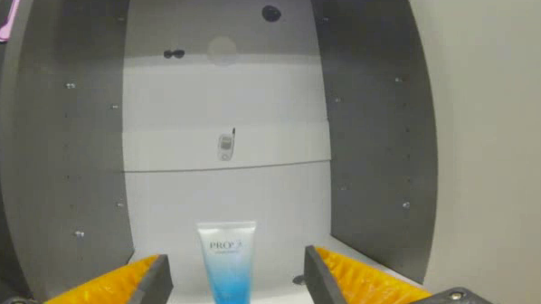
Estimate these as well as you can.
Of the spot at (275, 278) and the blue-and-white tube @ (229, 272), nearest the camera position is the blue-and-white tube @ (229, 272).
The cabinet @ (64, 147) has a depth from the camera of 23 centimetres.
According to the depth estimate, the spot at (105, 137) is 36 centimetres from the camera.
